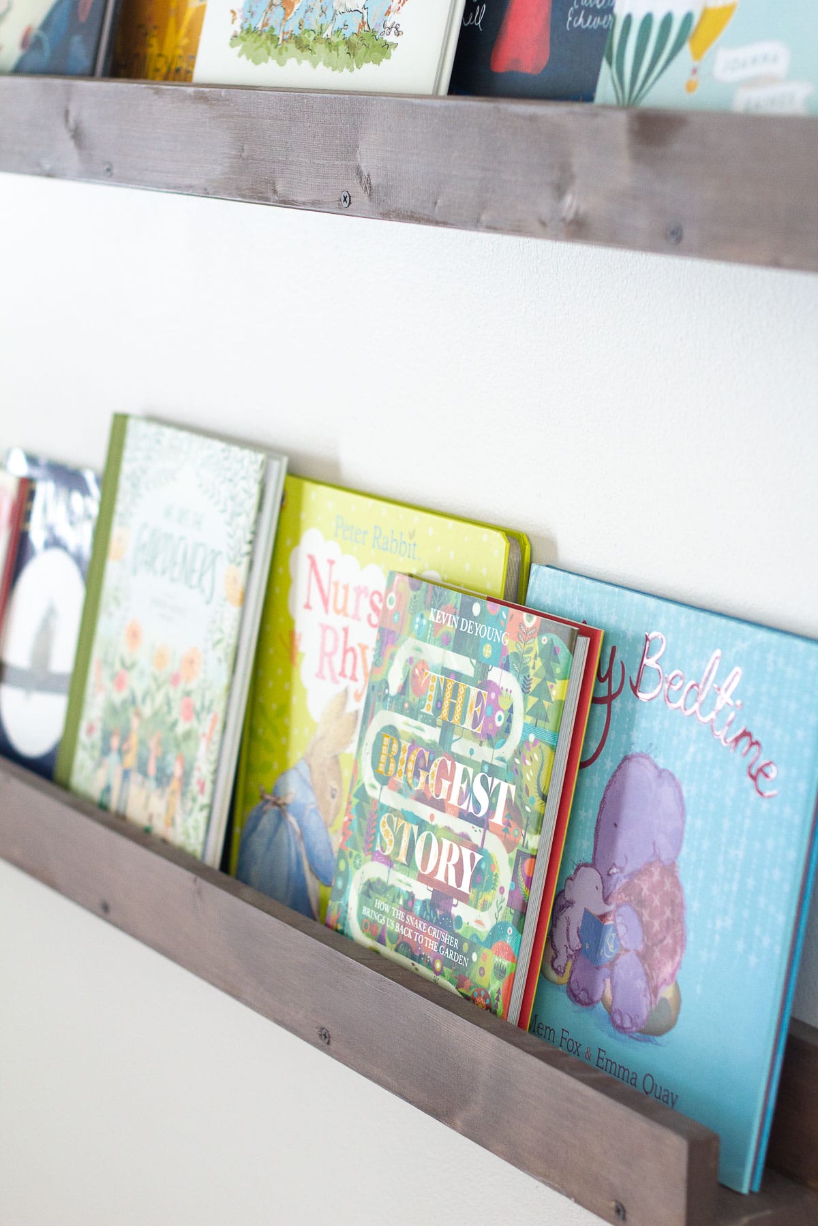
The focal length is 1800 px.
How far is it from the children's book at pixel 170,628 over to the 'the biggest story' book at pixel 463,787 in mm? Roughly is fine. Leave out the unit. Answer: 257
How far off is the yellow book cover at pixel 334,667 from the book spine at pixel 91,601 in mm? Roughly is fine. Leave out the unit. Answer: 216
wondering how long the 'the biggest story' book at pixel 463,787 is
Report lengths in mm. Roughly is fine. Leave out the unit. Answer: 210
